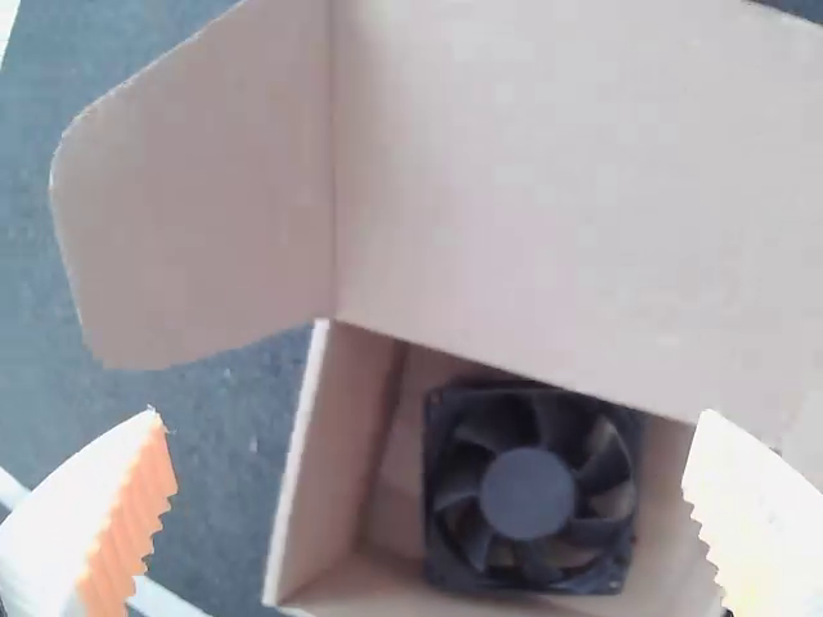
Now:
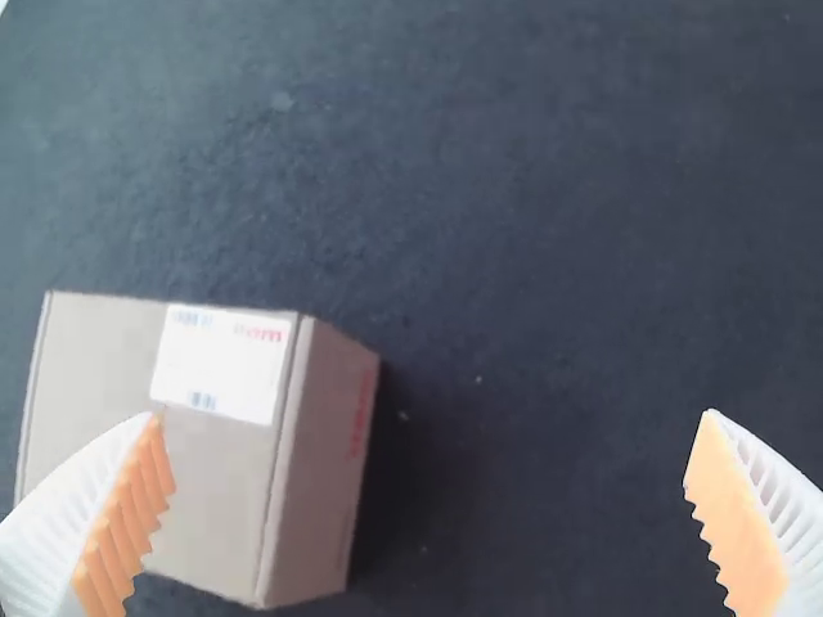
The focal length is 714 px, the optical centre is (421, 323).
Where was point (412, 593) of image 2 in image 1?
out of view
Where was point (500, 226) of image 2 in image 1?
out of view
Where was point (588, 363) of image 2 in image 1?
out of view
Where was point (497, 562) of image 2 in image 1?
out of view
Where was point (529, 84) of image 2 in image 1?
out of view
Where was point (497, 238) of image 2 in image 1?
out of view
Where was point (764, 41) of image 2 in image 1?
out of view
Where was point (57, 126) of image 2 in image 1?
out of view
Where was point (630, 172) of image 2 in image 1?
out of view
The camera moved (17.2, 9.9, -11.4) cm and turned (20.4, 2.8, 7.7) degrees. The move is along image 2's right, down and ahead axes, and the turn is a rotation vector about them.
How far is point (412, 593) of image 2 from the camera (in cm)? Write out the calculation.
In image 1: out of view, so can't triangulate
Depth by eye ≈ 34.3 cm
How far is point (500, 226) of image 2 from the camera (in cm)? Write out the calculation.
In image 1: out of view, so can't triangulate
Depth by eye ≈ 37.6 cm
